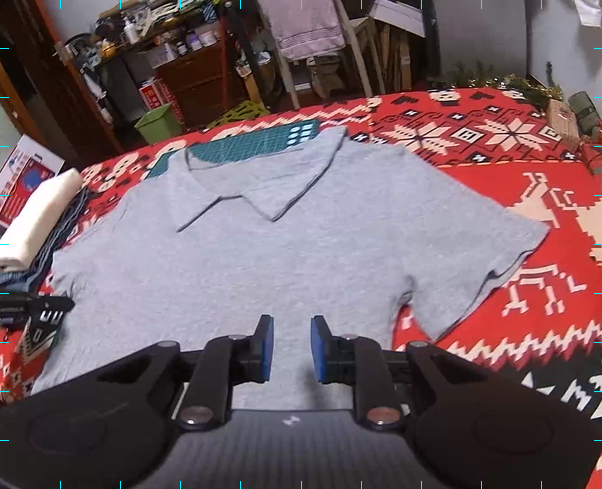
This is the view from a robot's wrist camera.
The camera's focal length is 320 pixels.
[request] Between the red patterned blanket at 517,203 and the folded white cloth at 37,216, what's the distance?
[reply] 67.6 centimeters.
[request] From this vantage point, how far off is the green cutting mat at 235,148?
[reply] 48.0 centimeters.
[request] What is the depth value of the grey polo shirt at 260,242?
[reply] 31.1 centimeters.
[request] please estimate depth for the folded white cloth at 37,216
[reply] 40.7 centimeters.
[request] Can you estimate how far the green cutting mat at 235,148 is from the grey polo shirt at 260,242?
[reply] 23.4 centimeters.
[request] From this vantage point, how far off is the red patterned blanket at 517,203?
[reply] 25.6 centimeters.
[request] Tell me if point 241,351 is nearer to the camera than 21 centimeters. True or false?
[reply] True.
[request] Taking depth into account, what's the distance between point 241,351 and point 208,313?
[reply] 18.9 centimeters.
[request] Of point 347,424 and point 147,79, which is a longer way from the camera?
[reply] Point 147,79.
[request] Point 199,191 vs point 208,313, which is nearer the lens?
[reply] Point 208,313.
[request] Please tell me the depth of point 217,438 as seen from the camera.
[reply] 4.9 centimeters.
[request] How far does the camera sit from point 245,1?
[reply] 123.4 centimeters.
